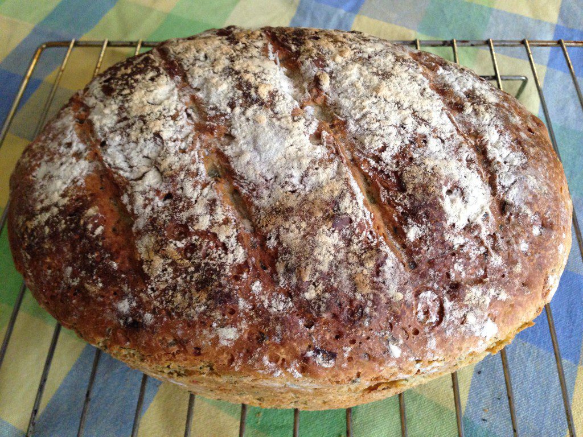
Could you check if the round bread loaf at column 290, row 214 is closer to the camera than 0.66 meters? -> yes
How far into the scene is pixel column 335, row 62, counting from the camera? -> about 0.350 meters
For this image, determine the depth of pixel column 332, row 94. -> about 0.339 meters
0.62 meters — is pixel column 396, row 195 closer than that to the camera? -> yes
